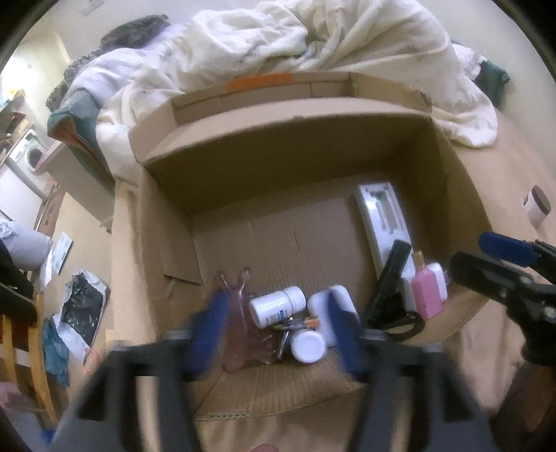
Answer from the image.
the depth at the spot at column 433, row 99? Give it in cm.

28.9 cm

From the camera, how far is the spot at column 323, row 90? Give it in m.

0.277 m

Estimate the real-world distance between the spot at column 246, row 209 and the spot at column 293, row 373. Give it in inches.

6.6 in

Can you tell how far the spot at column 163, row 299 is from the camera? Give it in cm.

12.2 cm

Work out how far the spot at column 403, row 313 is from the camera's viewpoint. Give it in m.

0.166 m

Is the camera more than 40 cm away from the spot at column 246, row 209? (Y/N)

N

